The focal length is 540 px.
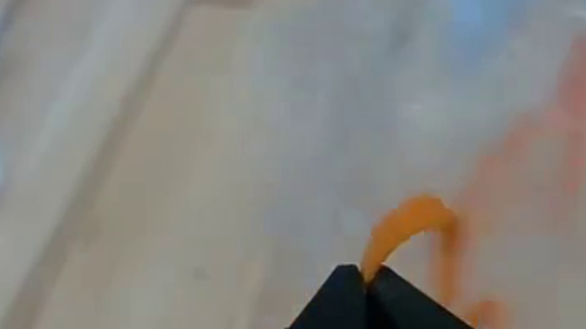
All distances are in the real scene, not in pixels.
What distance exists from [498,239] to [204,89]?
0.522ft

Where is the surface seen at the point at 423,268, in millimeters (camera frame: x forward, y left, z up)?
(212, -52, -41)

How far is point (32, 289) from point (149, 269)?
0.182 ft

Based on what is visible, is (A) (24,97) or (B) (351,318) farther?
(A) (24,97)

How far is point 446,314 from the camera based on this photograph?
0.077 m

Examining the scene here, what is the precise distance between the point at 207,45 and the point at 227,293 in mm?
140

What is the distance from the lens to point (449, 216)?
0.720 feet

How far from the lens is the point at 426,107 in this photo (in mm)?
250

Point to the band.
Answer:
[413,227]

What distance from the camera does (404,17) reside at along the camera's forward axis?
11.05 inches

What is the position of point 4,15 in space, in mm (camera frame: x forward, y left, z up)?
(342, 181, 93)

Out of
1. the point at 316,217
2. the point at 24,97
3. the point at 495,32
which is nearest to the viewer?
the point at 316,217

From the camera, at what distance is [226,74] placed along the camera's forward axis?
28.3cm

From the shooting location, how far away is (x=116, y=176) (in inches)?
10.34

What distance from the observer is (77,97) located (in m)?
0.294

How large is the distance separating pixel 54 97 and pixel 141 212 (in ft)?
0.317

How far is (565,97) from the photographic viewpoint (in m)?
0.240

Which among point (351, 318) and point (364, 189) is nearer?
point (351, 318)
